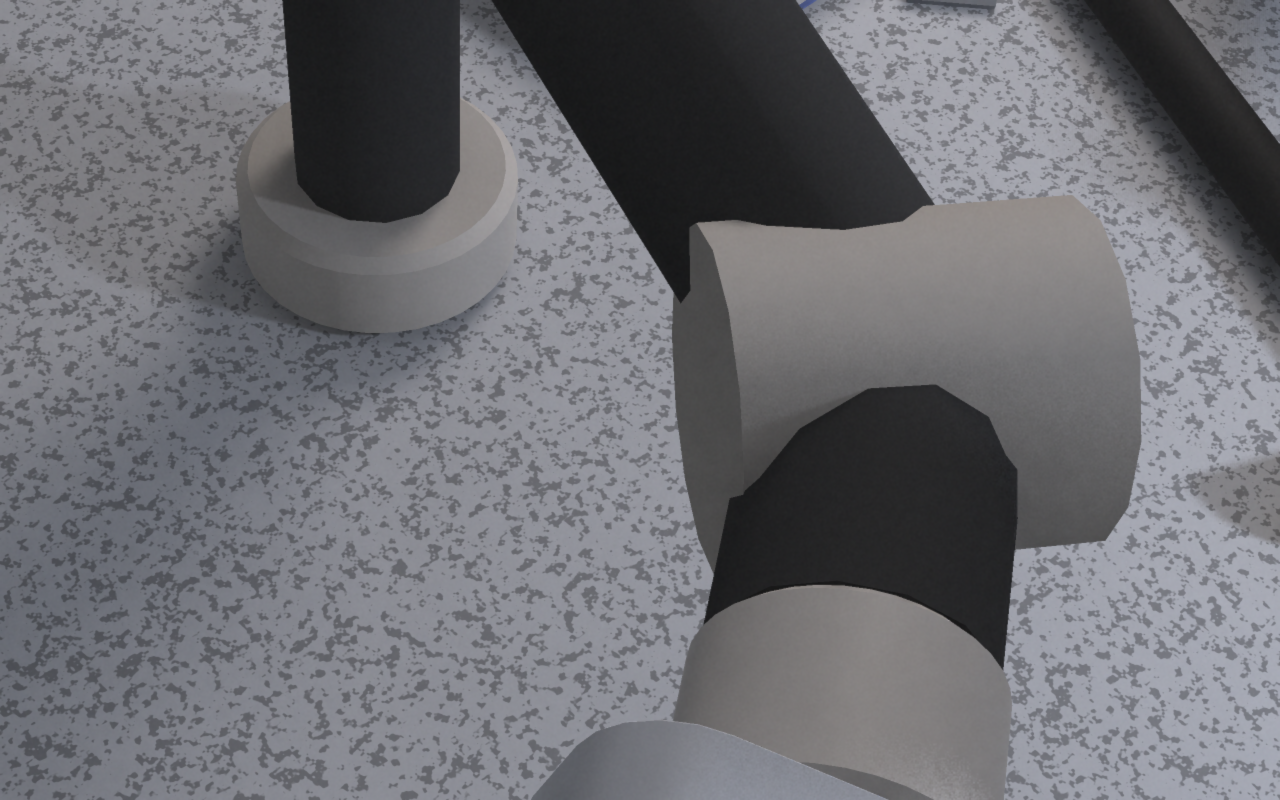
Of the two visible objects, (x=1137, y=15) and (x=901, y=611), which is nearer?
(x=901, y=611)

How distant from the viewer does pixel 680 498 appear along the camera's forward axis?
2.228 feet

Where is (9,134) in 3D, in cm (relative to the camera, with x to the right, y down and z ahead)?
(-21.7, -9.2, 76.3)

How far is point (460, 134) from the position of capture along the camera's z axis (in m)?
0.726

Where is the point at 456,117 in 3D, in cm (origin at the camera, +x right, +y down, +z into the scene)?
(-5.7, -8.8, 69.3)

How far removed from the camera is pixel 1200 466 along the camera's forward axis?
700 mm

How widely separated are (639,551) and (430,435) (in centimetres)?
7.7

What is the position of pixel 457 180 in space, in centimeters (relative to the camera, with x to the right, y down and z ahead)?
(-5.9, -7.1, 71.2)

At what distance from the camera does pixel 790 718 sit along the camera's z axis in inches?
13.74

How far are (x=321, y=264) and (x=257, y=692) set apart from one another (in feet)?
0.462

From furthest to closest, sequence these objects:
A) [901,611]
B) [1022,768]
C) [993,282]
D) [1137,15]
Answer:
[1137,15], [1022,768], [993,282], [901,611]

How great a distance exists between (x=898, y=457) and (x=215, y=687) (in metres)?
0.298

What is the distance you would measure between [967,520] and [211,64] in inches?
18.90

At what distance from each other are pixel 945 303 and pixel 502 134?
35.1cm

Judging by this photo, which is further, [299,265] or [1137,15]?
[1137,15]

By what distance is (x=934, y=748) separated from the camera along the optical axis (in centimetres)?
34.9

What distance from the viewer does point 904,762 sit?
1.132 feet

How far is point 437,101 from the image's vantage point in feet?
2.207

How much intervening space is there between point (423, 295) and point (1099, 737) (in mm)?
248

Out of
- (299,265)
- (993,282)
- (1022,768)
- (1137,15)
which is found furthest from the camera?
(1137,15)

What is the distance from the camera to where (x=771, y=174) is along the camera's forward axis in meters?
0.421

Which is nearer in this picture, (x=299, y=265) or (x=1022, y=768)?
(x=1022, y=768)

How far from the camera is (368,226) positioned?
69.7 cm
